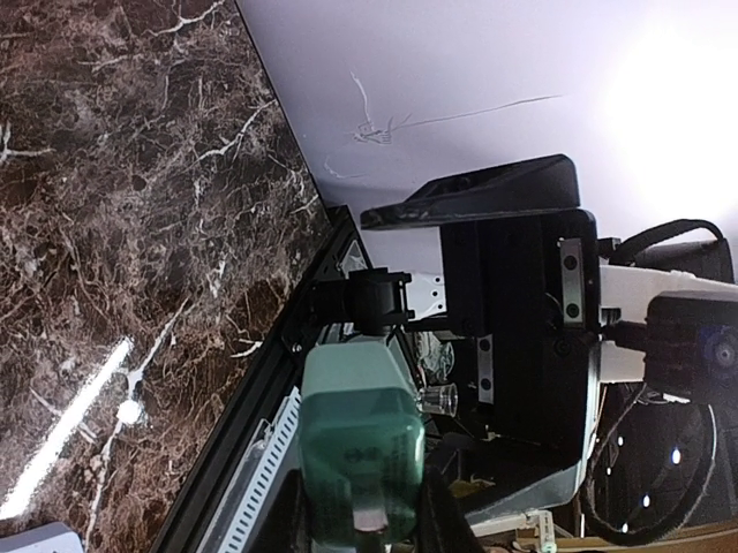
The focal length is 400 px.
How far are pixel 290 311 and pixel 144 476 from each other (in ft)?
0.94

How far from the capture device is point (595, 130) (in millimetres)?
500

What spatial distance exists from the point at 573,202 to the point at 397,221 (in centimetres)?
7.1

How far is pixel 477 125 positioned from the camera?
55.7 cm

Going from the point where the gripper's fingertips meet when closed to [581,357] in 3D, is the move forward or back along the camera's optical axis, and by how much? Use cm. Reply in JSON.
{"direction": "forward", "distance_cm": 4.5}

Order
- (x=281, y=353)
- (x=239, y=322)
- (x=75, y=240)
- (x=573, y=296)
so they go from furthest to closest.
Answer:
(x=281, y=353) → (x=239, y=322) → (x=75, y=240) → (x=573, y=296)

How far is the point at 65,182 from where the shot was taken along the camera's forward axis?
25.4 cm

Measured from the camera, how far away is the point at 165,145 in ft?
1.17

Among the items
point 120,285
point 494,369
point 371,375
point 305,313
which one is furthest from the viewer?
point 305,313

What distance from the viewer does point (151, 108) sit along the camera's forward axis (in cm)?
33.6

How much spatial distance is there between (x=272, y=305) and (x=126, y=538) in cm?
32.7

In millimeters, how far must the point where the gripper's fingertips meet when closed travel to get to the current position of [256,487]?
405

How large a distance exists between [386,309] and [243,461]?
256 millimetres

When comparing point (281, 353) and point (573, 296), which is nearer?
point (573, 296)

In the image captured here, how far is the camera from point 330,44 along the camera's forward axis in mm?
529

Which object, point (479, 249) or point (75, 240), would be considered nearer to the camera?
point (479, 249)

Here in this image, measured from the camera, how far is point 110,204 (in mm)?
296

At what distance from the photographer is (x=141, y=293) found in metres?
0.32

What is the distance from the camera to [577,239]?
147 mm

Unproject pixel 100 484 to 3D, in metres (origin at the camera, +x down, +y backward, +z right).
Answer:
(0.172, -0.251, -0.216)

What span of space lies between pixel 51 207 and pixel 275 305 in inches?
12.17

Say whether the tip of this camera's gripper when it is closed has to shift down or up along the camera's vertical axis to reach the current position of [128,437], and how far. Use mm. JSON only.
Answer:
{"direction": "down", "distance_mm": 85}

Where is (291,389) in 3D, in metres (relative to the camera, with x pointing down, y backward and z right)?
(0.151, -0.517, -0.092)

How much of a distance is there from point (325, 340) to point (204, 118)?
358 millimetres

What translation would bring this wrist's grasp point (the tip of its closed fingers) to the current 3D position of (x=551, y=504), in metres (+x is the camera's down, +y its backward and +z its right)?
(0.037, -0.036, 0.075)

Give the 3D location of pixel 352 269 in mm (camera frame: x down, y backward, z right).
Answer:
(-16, -707, -13)
